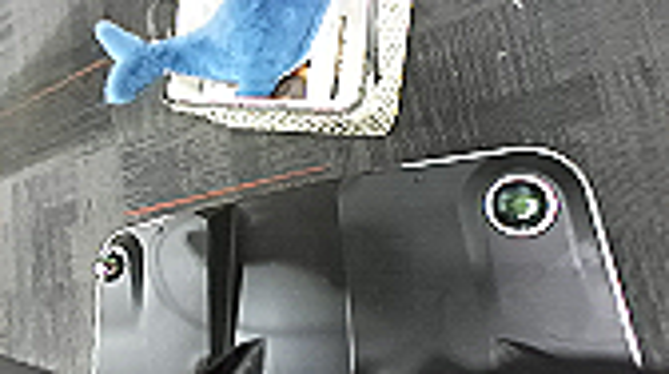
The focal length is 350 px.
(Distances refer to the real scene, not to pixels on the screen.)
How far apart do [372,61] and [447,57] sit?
0.658 feet

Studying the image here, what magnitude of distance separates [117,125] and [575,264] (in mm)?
1052

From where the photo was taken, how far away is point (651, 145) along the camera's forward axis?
486 millimetres

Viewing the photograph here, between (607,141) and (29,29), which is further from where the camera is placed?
(29,29)

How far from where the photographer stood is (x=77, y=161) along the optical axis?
1021mm

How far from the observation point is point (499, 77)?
57.2 centimetres

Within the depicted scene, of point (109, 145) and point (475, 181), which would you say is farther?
point (109, 145)

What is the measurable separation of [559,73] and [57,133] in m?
1.302

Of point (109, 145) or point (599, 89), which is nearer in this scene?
point (599, 89)

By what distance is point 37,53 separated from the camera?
1.117m

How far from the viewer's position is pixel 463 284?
0.319 meters

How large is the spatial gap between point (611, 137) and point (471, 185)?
0.338 metres

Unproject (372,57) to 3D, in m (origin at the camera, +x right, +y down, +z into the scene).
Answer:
(0.066, -0.184, 0.481)

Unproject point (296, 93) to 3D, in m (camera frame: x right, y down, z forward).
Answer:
(-0.050, -0.170, 0.611)

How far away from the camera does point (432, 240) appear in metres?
0.338

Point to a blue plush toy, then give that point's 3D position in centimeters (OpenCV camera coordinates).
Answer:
[224, 45], at (-15.9, -23.1, 55.3)

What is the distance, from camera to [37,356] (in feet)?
3.534

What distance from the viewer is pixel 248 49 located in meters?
0.532
